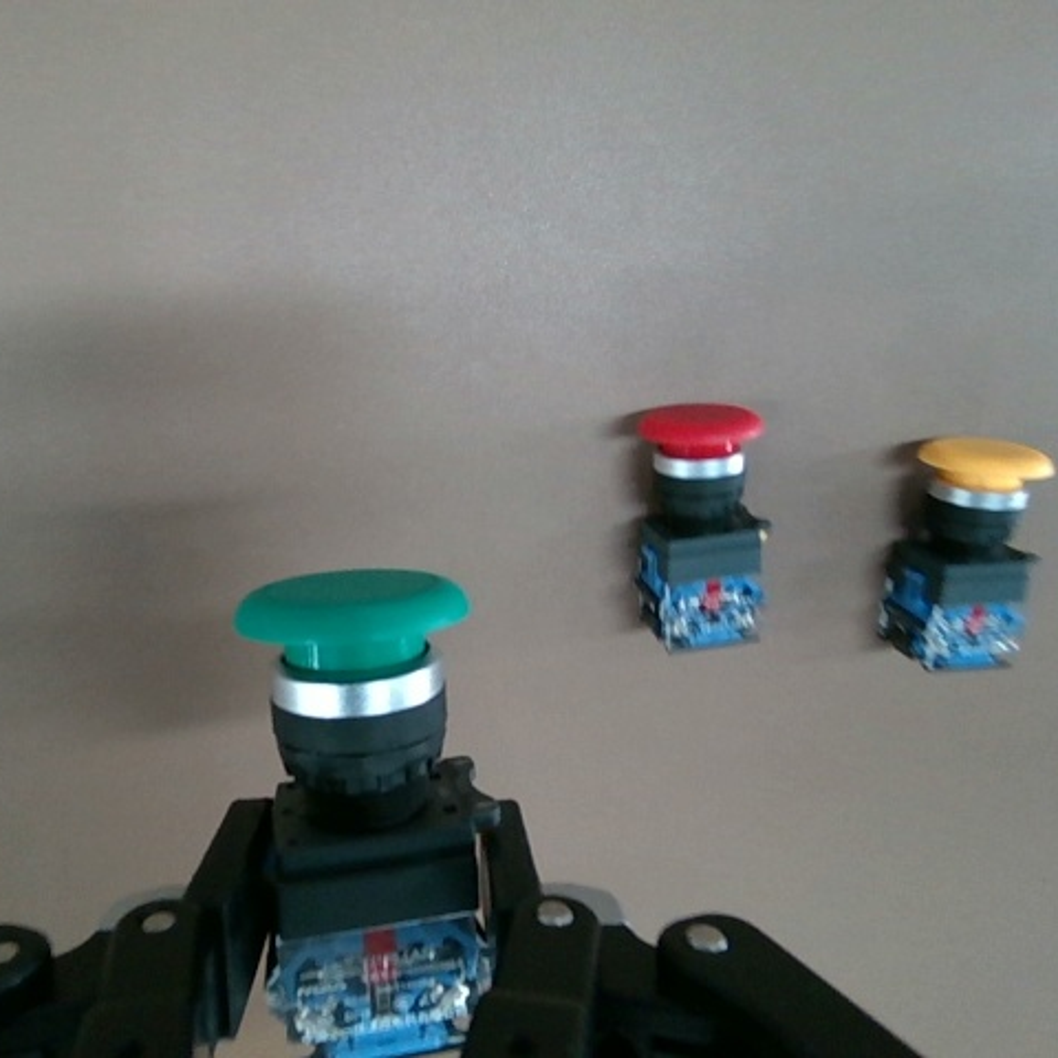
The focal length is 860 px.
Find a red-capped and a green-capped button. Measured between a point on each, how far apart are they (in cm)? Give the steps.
Red-capped: pixel (686, 430), depth: about 26.2 cm
Green-capped button: pixel (353, 622), depth: about 13.1 cm
Difference in the image plane: about 10.1 cm
Depth difference = 26.2 - 13.1 = 13.1 cm
Straight-line distance = sqrt(difference in the image plane^2 + depth difference^2) = sqrt(10.1^2 + 13.1^2) = 16.5 cm
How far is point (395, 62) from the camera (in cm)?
25.2
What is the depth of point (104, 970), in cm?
10.5
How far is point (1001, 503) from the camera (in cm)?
28.1
